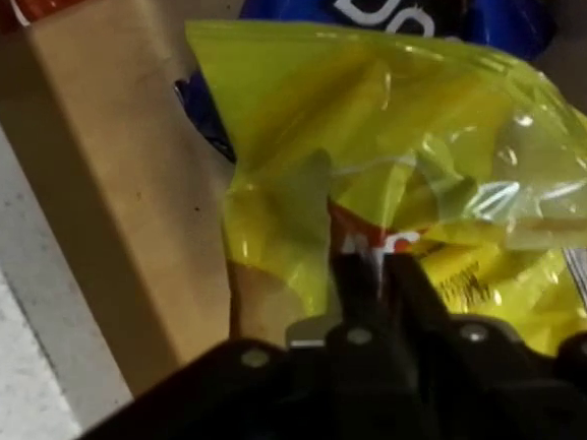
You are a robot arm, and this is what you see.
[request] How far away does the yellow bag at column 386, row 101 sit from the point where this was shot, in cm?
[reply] About 16.3 cm.
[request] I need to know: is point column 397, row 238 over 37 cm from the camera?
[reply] Nope.
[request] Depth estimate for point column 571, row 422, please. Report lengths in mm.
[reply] About 100 mm.
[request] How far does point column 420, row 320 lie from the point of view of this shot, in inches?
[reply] About 5.6 in.
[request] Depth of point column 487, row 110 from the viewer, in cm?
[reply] About 16.1 cm.
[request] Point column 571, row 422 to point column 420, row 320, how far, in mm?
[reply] About 44 mm.
